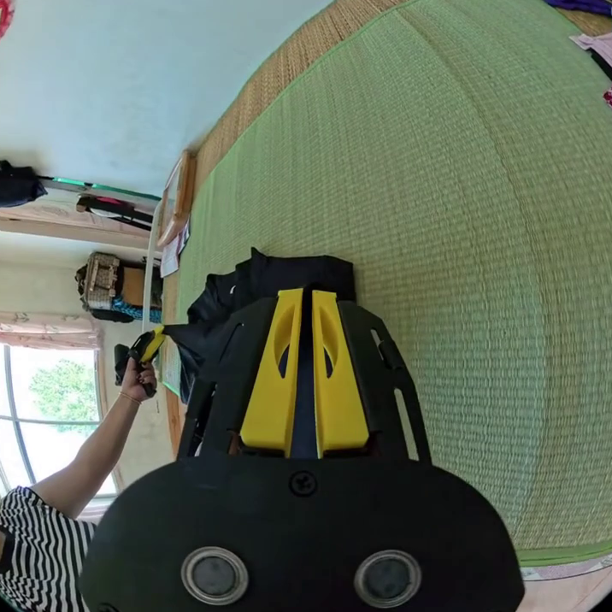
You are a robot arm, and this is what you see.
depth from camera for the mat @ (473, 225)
20.4 cm
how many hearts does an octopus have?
an octopus has three hearts.
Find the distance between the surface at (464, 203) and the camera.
21.0 cm
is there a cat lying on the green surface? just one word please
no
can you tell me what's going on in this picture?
a gripper with yellow jaws is over some dark fabric on a green woven surface, while a person in a striped top holds another black and yellow tool near a window.
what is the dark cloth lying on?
the dark cloth is lying on the green woven mat.
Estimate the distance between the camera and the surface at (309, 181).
39.8 cm
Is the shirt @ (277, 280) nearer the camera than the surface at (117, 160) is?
yes
